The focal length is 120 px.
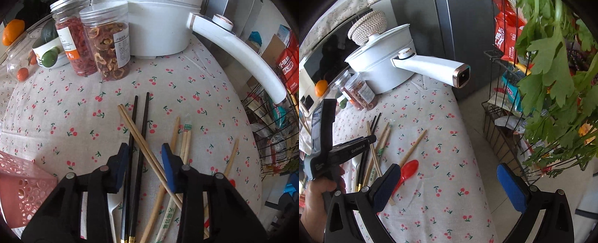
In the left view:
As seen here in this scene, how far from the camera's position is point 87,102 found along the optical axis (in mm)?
155

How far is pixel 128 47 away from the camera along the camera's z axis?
14.1 centimetres

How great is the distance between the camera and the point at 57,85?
0.167 meters

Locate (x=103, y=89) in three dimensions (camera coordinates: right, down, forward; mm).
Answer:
(-63, -43, 165)

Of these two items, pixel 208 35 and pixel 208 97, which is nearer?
pixel 208 35

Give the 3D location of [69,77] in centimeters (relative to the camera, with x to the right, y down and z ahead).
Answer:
(-14.2, -7.5, 17.5)

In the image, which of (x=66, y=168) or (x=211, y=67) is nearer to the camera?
(x=66, y=168)

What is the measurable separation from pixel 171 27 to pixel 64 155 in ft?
0.790

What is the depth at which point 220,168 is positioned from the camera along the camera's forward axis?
122mm

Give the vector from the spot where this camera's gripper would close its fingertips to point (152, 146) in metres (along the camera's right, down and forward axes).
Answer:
(0.010, 0.000, 0.004)

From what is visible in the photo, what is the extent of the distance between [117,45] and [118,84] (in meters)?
0.064

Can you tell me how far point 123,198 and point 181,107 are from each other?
0.142m

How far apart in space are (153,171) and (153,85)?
0.123m

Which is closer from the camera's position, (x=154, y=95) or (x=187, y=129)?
(x=187, y=129)

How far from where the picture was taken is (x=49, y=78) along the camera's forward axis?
0.174 metres

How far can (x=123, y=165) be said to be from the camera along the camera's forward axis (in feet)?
0.300

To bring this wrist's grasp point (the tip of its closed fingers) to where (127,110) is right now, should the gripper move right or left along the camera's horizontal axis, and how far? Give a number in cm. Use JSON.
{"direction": "left", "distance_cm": 2.2}

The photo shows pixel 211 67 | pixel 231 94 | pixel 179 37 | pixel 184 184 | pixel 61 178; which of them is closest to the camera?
pixel 184 184

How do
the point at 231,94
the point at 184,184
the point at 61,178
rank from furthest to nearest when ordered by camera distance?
the point at 231,94
the point at 61,178
the point at 184,184

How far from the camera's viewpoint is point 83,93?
161mm

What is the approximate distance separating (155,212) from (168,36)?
0.810ft

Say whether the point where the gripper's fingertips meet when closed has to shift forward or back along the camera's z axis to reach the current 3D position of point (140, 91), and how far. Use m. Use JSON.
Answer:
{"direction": "forward", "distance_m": 0.037}

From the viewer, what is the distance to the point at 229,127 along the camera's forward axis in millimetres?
149

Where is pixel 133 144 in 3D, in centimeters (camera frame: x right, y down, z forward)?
(-1.3, 3.2, 13.4)

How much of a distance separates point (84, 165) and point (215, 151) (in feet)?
0.570

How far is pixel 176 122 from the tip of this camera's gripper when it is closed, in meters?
0.054

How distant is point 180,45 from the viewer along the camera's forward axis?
18.1 centimetres
